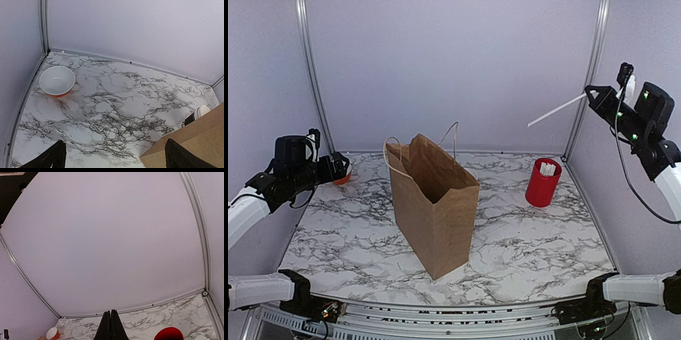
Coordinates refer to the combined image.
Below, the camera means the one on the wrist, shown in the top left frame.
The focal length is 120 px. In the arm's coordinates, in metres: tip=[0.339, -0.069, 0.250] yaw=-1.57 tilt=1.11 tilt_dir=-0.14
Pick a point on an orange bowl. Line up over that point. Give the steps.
Orange bowl: at (57, 81)
Where the gripper would land: (91, 158)
Offset right in the picture ~ -0.141 m
Offset up in the picture ~ 0.231 m
Picture right, in the arm's axes = (cos(yaw), sin(yaw)) = (cos(-1.57), sin(-1.57)) = (0.001, -1.000)
Picture up, in the arm's axes = (-sin(yaw), cos(yaw)) = (1.000, 0.001)
Move = offset right * picture right + offset up * picture up = -0.141 * (0.001, -1.000) + 0.231 * (1.000, 0.001) = (0.231, 0.141) m
New position = tip + move = (0.339, -0.069) + (0.231, 0.141) = (0.570, 0.072) m
Distance to move = sqrt(0.231**2 + 0.141**2) = 0.271 m
Already lined up (within 0.02 m)? 0.271 >= 0.02, so no
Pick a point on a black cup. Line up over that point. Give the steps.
Black cup: at (190, 119)
Where the gripper would land: (91, 158)
Offset right in the picture ~ 0.331 m
Offset up in the picture ~ 0.105 m
Picture right, in the arm's axes = (cos(yaw), sin(yaw)) = (cos(-1.57), sin(-1.57)) = (0.001, -1.000)
Picture up, in the arm's axes = (-sin(yaw), cos(yaw)) = (1.000, 0.001)
Move = offset right * picture right + offset up * picture up = 0.331 * (0.001, -1.000) + 0.105 * (1.000, 0.001) = (0.105, -0.331) m
New position = tip + move = (0.339, -0.069) + (0.105, -0.331) = (0.444, -0.400) m
Distance to move = sqrt(0.105**2 + (-0.331)**2) = 0.347 m
Already lined up (within 0.02 m)? 0.347 >= 0.02, so no
